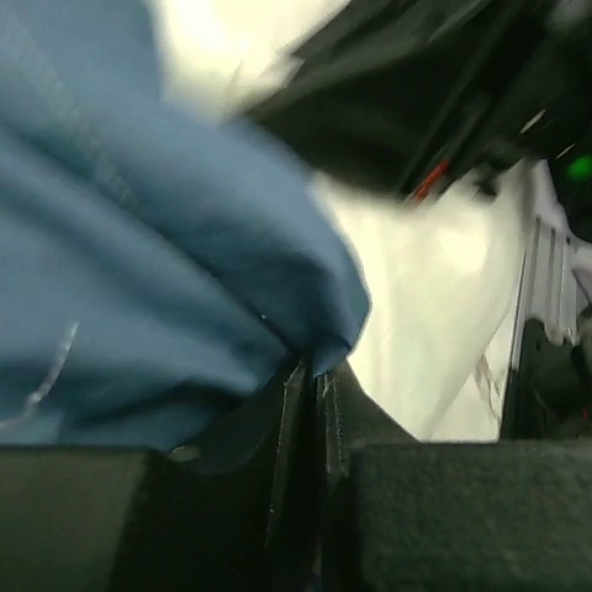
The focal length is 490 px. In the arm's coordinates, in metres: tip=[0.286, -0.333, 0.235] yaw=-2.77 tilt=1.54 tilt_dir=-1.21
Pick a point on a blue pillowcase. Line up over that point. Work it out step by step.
Blue pillowcase: pixel (89, 247)
Spot straight below the gripper: (315, 362)
Gap right in the image ≈ -0.068 m
Gap up in the image ≈ 0.006 m
Image right, in the arm's axes = (cos(yaw), sin(yaw)) = (cos(-2.77), sin(-2.77)) = (-0.932, -0.363)
Image up, in the arm's axes = (-sin(yaw), cos(yaw)) = (0.363, -0.932)
Move = gap right × image right + gap up × image up = -0.068 × (-0.932, -0.363) + 0.006 × (0.363, -0.932) = (0.066, 0.019) m
Target = tip + move = (0.286, -0.333) + (0.066, 0.019) = (0.352, -0.314) m
Distance to move = √(0.066² + 0.019²) = 0.069 m
Lined up already (within 0.02 m)? 0.069 ≥ 0.02, so no
